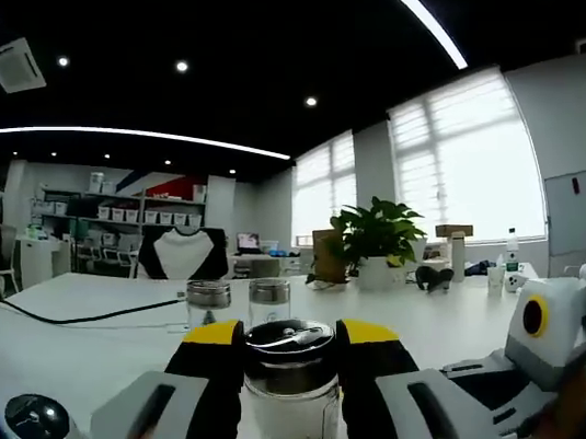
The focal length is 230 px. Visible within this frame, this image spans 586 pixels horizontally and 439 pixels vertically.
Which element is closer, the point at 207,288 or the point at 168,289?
the point at 207,288

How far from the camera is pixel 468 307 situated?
44.1 centimetres

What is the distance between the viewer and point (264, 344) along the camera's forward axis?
0.298ft

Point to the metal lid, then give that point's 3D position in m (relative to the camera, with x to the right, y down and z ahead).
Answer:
(287, 339), at (-0.002, 0.055, 0.094)

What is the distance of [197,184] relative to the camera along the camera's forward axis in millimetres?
5107

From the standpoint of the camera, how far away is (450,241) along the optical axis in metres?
1.434

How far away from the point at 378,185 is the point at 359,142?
739 millimetres

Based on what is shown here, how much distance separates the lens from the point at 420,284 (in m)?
0.749

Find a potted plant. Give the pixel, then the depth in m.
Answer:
(378,242), 0.846 m

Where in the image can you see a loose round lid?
(36, 419)

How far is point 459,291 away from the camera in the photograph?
2.034ft

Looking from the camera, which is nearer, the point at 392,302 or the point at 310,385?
the point at 310,385

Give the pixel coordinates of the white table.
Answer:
(99, 343)

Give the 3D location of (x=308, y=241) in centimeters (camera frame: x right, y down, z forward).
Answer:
(27.0, 38.5, 404.5)

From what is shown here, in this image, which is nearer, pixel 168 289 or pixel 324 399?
pixel 324 399

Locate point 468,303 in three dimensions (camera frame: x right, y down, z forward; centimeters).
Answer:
(48.9, 23.5, 47.2)

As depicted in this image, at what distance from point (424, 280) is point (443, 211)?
168.3cm

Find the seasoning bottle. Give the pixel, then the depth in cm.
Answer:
[290, 392], 7.8 cm

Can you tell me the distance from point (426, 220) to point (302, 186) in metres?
2.550

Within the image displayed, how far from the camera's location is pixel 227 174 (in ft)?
17.560

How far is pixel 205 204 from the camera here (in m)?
4.869

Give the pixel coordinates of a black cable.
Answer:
(77,320)

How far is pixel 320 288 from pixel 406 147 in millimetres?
2289
